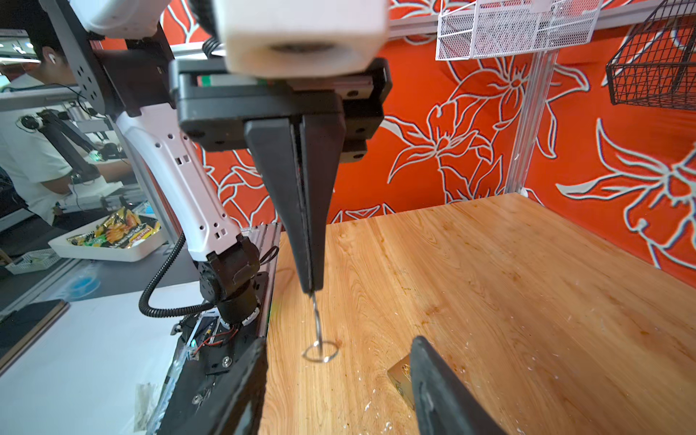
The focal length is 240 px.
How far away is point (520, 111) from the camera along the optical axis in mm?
685

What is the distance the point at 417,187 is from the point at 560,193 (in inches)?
14.05

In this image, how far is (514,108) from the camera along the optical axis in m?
0.68

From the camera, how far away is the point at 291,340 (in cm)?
39.6

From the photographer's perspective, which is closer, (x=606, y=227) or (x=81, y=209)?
(x=606, y=227)

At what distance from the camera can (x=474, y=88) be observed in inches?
25.31

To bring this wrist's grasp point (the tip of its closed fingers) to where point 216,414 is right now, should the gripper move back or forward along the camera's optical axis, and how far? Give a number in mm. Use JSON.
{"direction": "back", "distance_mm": 34}

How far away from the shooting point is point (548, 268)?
0.47 metres

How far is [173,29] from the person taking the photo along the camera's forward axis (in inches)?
20.08

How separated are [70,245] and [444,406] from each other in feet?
3.06

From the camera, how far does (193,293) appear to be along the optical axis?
51.2cm

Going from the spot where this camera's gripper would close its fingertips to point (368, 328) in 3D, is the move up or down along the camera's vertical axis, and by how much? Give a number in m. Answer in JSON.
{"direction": "down", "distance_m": 0.132}

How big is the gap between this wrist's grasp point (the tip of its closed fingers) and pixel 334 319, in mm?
352

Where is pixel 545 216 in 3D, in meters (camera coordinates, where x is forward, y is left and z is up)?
(0.616, -0.521, -0.016)

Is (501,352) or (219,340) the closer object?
(501,352)

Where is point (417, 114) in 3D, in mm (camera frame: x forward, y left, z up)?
(651, -208, 238)

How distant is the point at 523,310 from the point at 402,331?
202 millimetres

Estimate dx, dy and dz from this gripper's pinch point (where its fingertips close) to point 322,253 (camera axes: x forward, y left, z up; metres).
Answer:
(0.026, 0.007, 0.030)

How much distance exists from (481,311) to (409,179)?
0.40 m

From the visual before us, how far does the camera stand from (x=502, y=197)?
718 millimetres

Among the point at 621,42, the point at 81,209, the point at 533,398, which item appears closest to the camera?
the point at 533,398

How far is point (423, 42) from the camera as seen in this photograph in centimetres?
58.1

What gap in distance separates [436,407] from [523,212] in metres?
0.73

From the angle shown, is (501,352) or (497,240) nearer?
(501,352)

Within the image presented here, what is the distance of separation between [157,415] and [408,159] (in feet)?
2.29

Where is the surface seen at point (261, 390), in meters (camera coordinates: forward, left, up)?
(0.088, 0.028, -0.061)

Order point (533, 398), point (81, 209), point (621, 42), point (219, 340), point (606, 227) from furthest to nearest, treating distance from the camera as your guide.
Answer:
1. point (81, 209)
2. point (606, 227)
3. point (621, 42)
4. point (219, 340)
5. point (533, 398)
